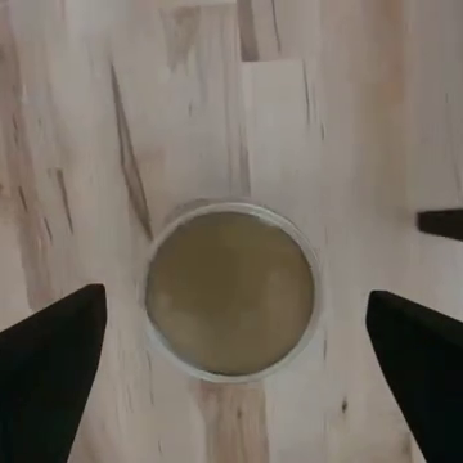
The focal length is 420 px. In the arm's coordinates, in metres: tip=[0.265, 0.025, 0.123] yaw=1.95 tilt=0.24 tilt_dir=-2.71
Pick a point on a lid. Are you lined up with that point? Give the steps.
Lid: at (229, 290)
Spot straight below the gripper: (235, 285)
Offset right in the picture ~ -0.003 m
Offset up in the picture ~ -0.001 m
Picture right, in the arm's axes = (cos(yaw), sin(yaw)) = (cos(1.95), sin(1.95)) = (-0.370, 0.929)
Picture up, in the arm's axes = (-sin(yaw), cos(yaw)) = (-0.929, -0.370)
Move = offset right * picture right + offset up * picture up = -0.003 * (-0.370, 0.929) + (-0.001) * (-0.929, -0.370) = (0.002, -0.002) m
Goal = tip + move = (0.265, 0.025) + (0.002, -0.002) = (0.267, 0.023) m
Length of the move = sqrt(0.002**2 + (-0.002)**2) = 0.003 m
Lined up (within 0.02 m)? 0.003 < 0.02, so yes
